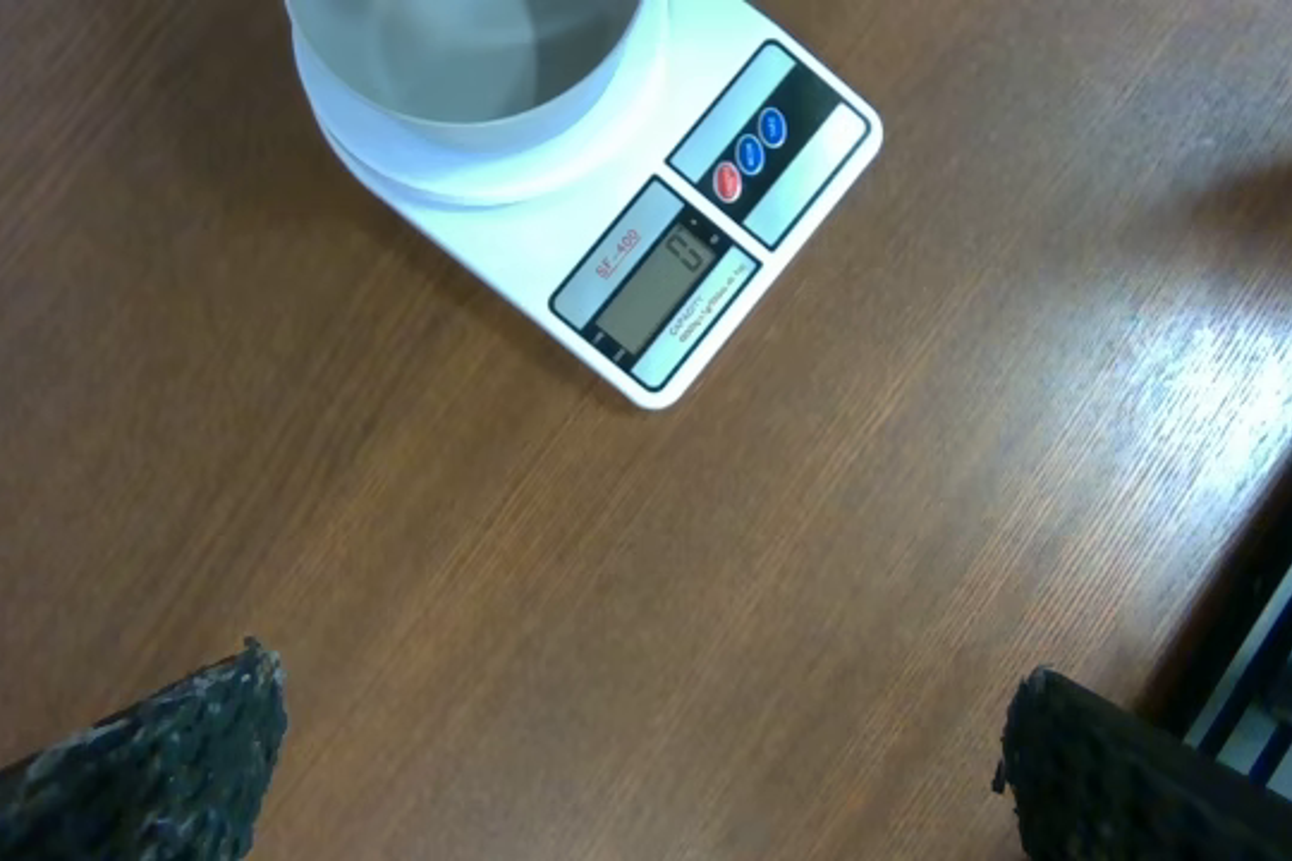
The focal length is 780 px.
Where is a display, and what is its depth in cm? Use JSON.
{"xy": [680, 261], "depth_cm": 30.4}
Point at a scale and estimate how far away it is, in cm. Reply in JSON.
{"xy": [637, 223], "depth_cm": 30.2}
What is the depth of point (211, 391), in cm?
31.8
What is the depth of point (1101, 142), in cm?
32.8
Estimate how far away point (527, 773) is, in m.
0.302
